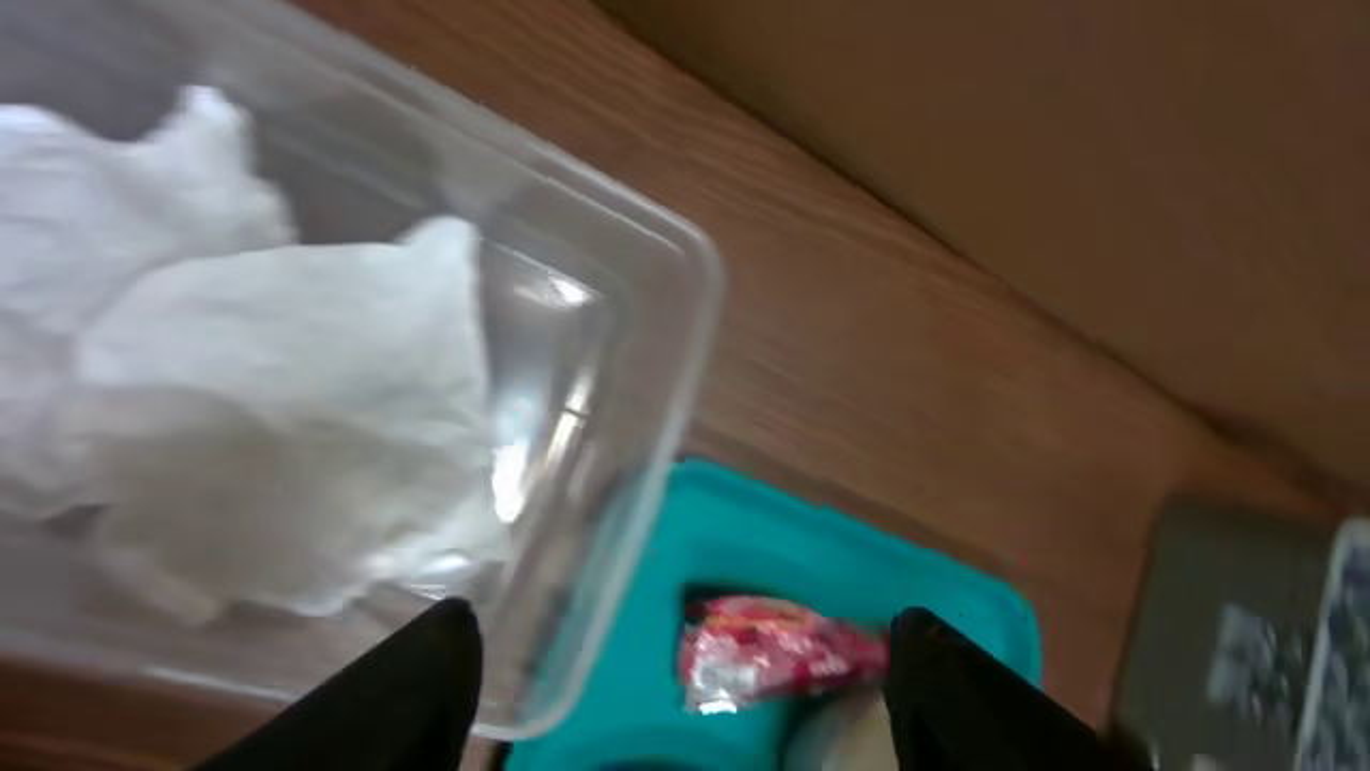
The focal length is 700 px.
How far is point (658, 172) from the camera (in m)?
0.361
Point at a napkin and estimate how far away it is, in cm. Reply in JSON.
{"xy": [257, 407], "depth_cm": 26.8}
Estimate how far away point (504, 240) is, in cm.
31.6
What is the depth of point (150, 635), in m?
0.272
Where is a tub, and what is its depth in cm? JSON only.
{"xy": [643, 279], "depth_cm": 29.2}
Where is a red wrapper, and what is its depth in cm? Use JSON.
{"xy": [775, 649], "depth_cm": 36.6}
